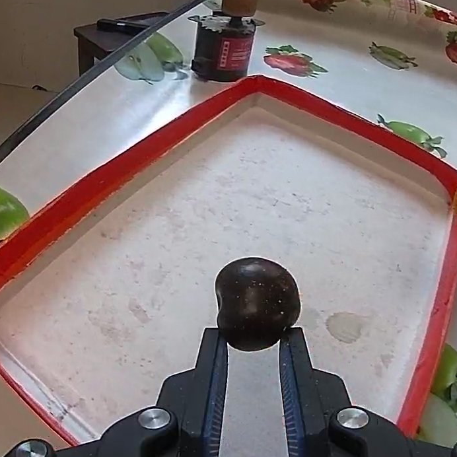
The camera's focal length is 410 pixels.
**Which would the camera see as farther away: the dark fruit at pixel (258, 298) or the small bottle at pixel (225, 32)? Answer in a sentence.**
I'd go with the small bottle.

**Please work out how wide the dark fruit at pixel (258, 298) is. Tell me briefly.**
Approximately 24 mm.

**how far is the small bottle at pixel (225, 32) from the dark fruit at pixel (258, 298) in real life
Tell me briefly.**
314 mm or so.

